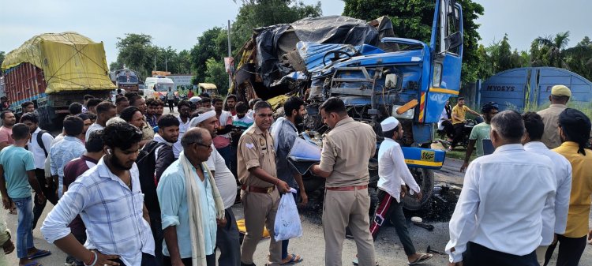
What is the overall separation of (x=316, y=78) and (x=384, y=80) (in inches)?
54.1

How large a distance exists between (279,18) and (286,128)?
2169 centimetres

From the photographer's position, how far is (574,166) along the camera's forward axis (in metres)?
2.95

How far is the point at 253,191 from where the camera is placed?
12.0ft

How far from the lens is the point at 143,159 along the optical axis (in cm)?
303

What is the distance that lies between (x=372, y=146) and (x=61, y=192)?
2830mm

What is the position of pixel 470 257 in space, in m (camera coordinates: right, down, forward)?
(1.06, 0.75, 2.37)

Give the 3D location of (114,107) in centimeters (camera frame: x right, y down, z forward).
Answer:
(-194, -27, 420)

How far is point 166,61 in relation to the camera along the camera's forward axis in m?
62.8

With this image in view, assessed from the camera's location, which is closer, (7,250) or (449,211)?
(7,250)

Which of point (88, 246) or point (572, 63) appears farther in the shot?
point (572, 63)

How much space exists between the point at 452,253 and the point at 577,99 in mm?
15593

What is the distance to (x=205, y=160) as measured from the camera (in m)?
2.60

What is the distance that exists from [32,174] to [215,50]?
127ft

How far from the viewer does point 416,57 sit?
5.71m

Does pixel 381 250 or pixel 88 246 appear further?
pixel 381 250

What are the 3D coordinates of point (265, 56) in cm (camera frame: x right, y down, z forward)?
(-75, -189, 967)

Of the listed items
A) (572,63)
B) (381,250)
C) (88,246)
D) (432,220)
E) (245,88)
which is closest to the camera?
(88,246)

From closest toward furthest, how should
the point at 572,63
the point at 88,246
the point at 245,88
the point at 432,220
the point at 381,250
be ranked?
the point at 88,246, the point at 381,250, the point at 432,220, the point at 245,88, the point at 572,63

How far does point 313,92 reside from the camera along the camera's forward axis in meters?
6.88

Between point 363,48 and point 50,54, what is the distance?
10.5m

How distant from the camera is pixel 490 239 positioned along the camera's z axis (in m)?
2.26

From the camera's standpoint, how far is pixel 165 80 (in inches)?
1230
